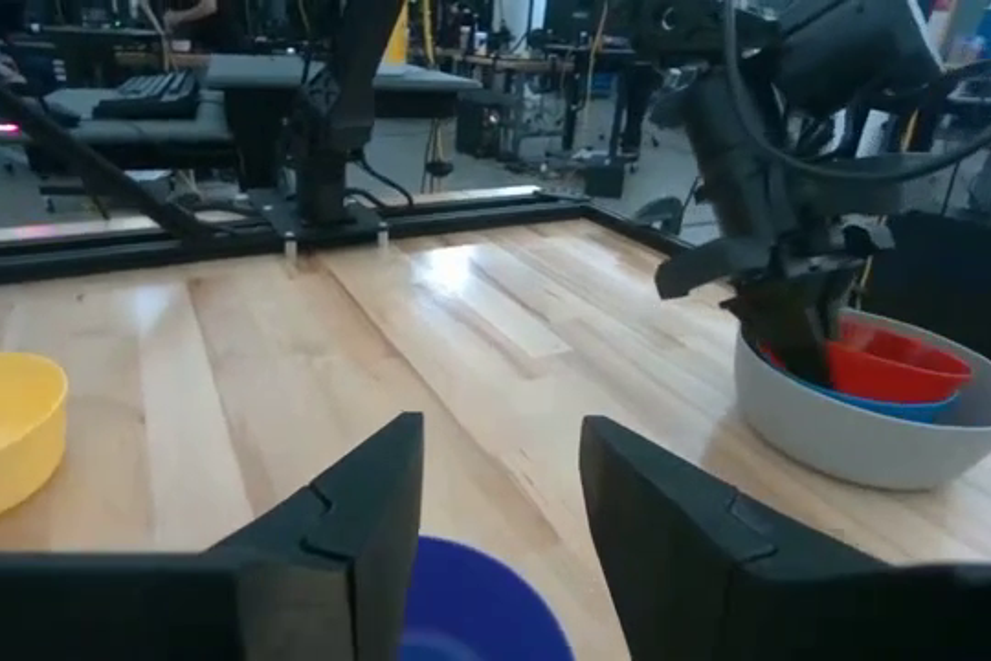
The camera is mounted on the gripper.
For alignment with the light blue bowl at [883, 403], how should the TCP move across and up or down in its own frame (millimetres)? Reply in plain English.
Aligning the claw with the light blue bowl at [883, 403] in gripper coordinates takes 242 millimeters right and 105 millimeters down.
